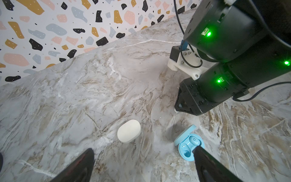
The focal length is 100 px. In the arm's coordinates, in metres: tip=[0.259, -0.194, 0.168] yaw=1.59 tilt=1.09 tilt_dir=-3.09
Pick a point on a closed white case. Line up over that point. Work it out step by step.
Closed white case: at (128, 133)
Where the gripper would land: (149, 163)
Offset right in the image ≈ -0.046 m
Offset up in the image ≈ 0.056 m
Image right, in the arm's axes = (cos(yaw), sin(yaw)) = (cos(1.59), sin(1.59)) = (-0.019, 1.000)
Image up, in the arm's axes = (-sin(yaw), cos(yaw)) = (-1.000, -0.019)
Move = offset right × image right + offset up × image up = -0.046 × (-0.019, 1.000) + 0.056 × (-1.000, -0.019) = (-0.055, -0.047) m
Target = tip + move = (0.259, -0.194) + (-0.055, -0.047) = (0.204, -0.241) m
Length of the move = √((-0.055)² + (-0.047)²) = 0.072 m
Already lined up (within 0.02 m)? 0.072 ≥ 0.02, so no
